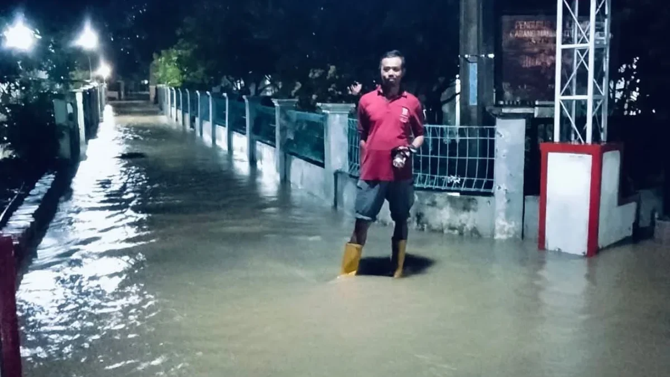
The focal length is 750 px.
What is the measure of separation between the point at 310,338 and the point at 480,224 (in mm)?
3504

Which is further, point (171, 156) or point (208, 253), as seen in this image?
point (171, 156)

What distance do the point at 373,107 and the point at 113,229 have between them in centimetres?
394

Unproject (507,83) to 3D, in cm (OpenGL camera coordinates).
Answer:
(192, 117, -833)

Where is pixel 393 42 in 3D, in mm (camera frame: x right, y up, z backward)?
(909, 2280, -11641)

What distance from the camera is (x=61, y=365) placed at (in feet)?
14.9

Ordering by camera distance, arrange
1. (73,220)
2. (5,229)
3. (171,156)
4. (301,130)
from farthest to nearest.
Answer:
(171,156) > (301,130) > (73,220) > (5,229)

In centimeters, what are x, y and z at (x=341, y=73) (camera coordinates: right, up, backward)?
(11, 193, -1252)

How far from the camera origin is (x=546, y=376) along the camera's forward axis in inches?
169

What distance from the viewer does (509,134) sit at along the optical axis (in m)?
7.59

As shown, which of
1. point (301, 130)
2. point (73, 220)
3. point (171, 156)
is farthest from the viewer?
point (171, 156)

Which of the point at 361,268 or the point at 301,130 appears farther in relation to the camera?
the point at 301,130

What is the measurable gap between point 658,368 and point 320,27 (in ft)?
29.0

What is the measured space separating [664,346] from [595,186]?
95.2 inches

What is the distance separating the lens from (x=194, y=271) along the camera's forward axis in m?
6.69

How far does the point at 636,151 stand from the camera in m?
8.51

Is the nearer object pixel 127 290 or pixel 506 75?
pixel 127 290

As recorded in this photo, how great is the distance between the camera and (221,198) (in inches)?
422

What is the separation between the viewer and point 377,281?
628 centimetres

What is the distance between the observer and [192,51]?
20.8 metres

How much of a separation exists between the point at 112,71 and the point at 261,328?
51.2 meters

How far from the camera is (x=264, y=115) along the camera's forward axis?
14945mm

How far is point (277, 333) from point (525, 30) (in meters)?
4.90
